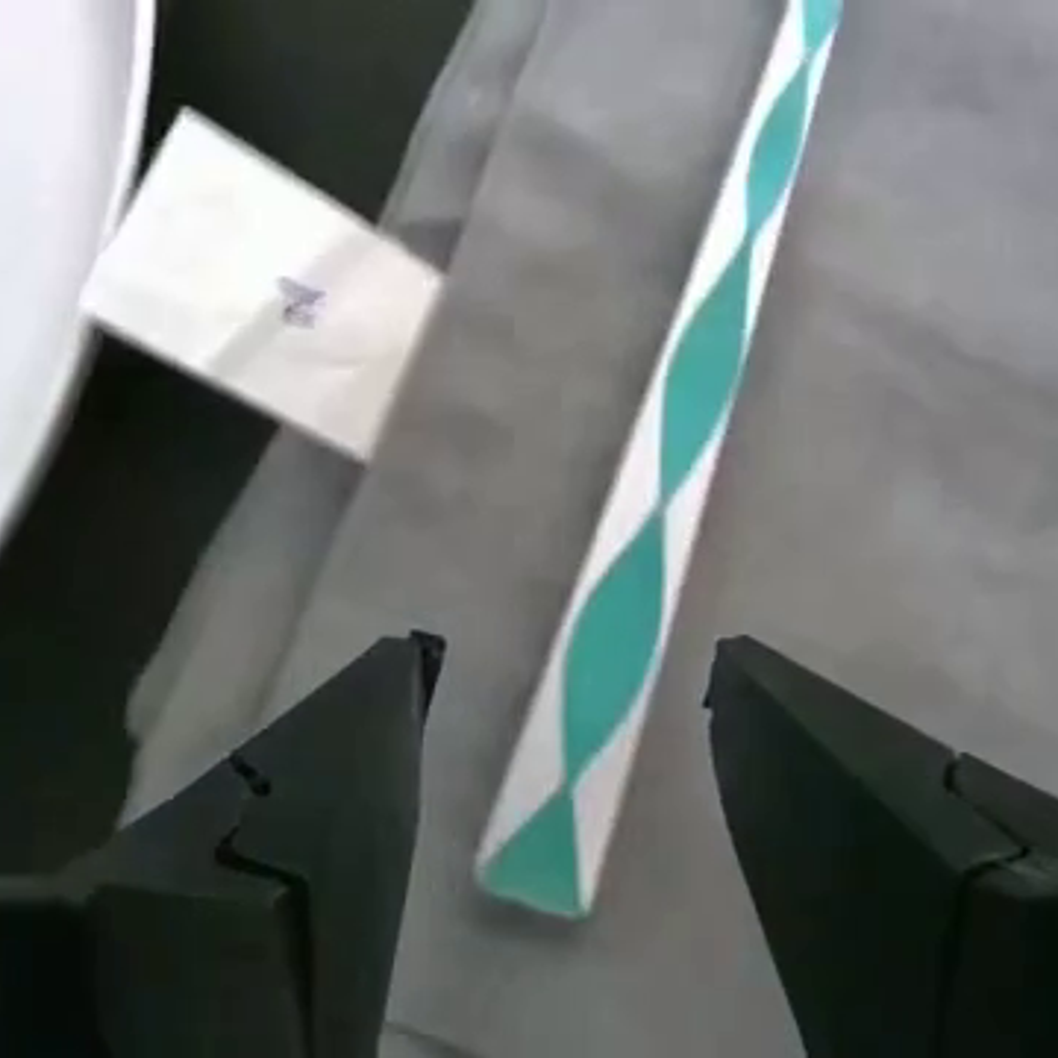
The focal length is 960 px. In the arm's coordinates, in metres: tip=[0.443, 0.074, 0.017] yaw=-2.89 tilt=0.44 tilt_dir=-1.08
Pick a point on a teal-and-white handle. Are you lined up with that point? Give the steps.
Teal-and-white handle: pixel (665, 442)
Going straight down, the gripper lands at: (590, 679)
Offset right in the picture: about 0.010 m
Offset up in the picture: about 0.030 m
Picture right, in the arm's axes = (cos(yaw), sin(yaw)) = (cos(-2.89), sin(-2.89)) = (-0.969, -0.249)
Picture up, in the arm's axes = (-sin(yaw), cos(yaw)) = (0.249, -0.969)
Move = offset right * picture right + offset up * picture up = 0.010 * (-0.969, -0.249) + 0.030 * (0.249, -0.969) = (-0.002, -0.032) m
Goal = tip + move = (0.443, 0.074) + (-0.002, -0.032) = (0.441, 0.042) m
Distance to move = sqrt((-0.002)^2 + (-0.032)^2) = 0.032 m
Lined up (within 0.02 m)? 0.032 >= 0.02, so no
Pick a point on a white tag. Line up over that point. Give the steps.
White tag: pixel (263, 280)
Going straight down, the gripper lands at: (590, 679)
Offset right in the picture: about -0.038 m
Offset up in the picture: about 0.047 m
Picture right, in the arm's axes = (cos(yaw), sin(yaw)) = (cos(-2.89), sin(-2.89)) = (-0.969, -0.249)
Picture up, in the arm's axes = (-sin(yaw), cos(yaw)) = (0.249, -0.969)
Move = offset right * picture right + offset up * picture up = -0.038 * (-0.969, -0.249) + 0.047 * (0.249, -0.969) = (0.049, -0.036) m
Goal = tip + move = (0.443, 0.074) + (0.049, -0.036) = (0.492, 0.038) m
Distance to move = sqrt(0.049^2 + (-0.036)^2) = 0.061 m
Lined up before moving (within 0.02 m)? 0.061 >= 0.02, so no
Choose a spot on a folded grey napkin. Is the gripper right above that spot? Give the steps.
Folded grey napkin: pixel (974, 386)
Going straight down, the gripper lands at: (590, 679)
Offset right in the picture: about 0.049 m
Offset up in the picture: about 0.037 m
Picture right, in the arm's axes = (cos(yaw), sin(yaw)) = (cos(-2.89), sin(-2.89)) = (-0.969, -0.249)
Picture up, in the arm's axes = (-sin(yaw), cos(yaw)) = (0.249, -0.969)
Move = offset right * picture right + offset up * picture up = 0.049 * (-0.969, -0.249) + 0.037 * (0.249, -0.969) = (-0.038, -0.048) m
Goal = tip + move = (0.443, 0.074) + (-0.038, -0.048) = (0.405, 0.026) m
Distance to move = sqrt((-0.038)^2 + (-0.048)^2) = 0.061 m
Lined up (within 0.02 m)? 0.061 >= 0.02, so no
